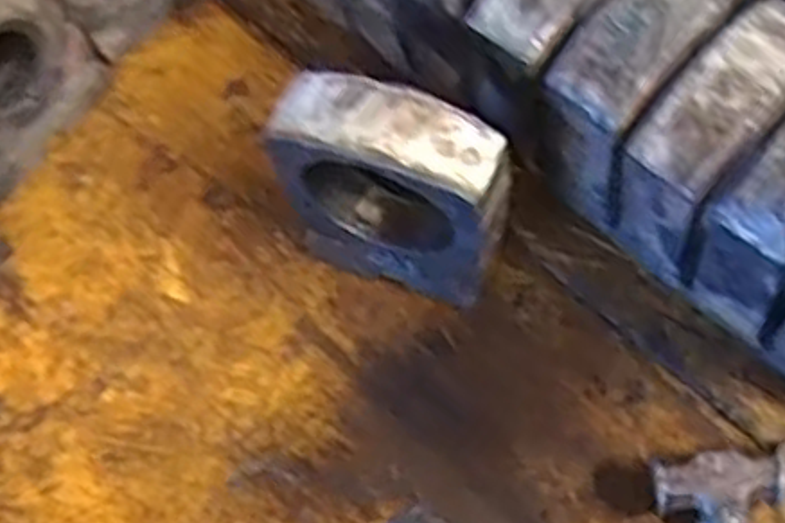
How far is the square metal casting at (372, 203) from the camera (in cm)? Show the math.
Opposite edges: (264, 139), (506, 221)
Actual size ≈ 19.1 cm
Size in pixels = √((506 - 264)² + (221 - 139)²) = 256 px
Focal length ≈ 1040 px
Distance from the camera = focal length × actual size / size in pixels = 1040 × 19.1 / 256 = 77.6 cm
